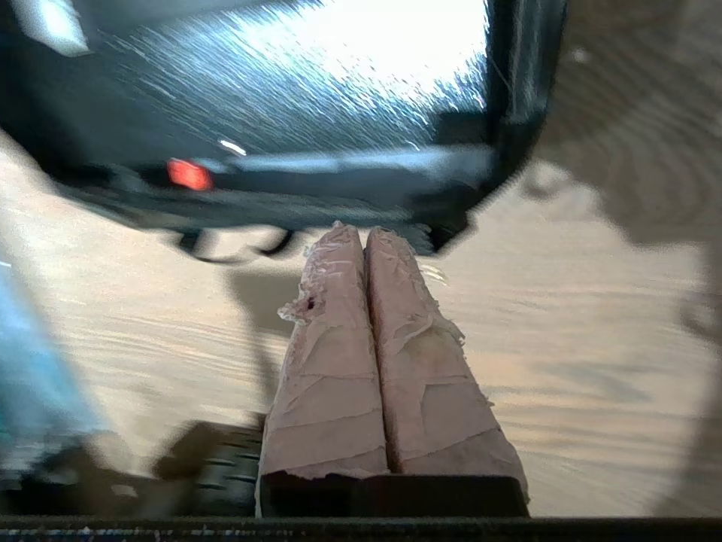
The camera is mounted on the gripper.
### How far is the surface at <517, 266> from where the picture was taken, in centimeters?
41.9 centimeters

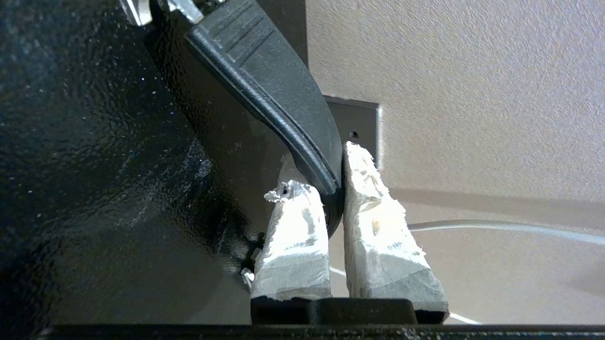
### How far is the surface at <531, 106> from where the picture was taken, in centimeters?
23.5 centimeters

